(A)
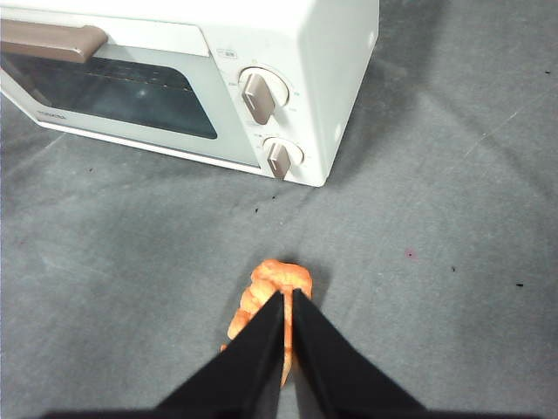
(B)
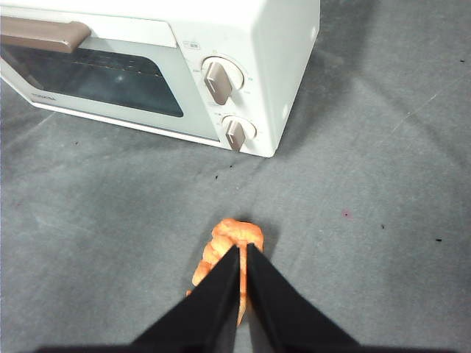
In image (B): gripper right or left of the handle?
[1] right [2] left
[1] right
